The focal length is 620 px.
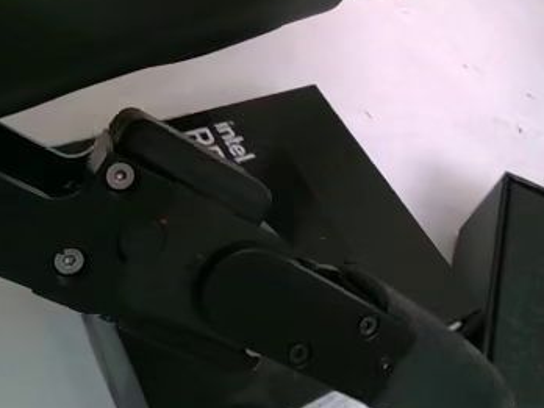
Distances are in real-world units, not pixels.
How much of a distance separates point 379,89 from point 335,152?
0.07 metres

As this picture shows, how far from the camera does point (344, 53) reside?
24.5 centimetres

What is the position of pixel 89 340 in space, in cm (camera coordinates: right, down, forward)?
(-4.8, 3.6, 17.0)

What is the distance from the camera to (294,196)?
16.9 cm

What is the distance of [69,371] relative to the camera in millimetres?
166

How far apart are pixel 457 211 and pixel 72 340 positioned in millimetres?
131

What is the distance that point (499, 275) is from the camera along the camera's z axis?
16.4 cm

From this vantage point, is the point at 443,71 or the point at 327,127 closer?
the point at 327,127

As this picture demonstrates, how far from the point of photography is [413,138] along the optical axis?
229 millimetres

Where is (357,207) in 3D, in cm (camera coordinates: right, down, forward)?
(2.4, 0.1, 17.2)

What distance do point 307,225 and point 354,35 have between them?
119mm

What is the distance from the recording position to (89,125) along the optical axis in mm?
202

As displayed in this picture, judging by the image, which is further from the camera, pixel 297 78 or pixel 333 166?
pixel 297 78

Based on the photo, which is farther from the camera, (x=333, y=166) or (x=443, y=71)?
(x=443, y=71)

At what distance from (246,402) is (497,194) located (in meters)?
0.10

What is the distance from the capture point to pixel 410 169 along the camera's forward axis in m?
0.22

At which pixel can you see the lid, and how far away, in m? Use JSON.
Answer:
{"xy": [349, 210], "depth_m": 0.170}

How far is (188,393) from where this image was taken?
12.8 centimetres
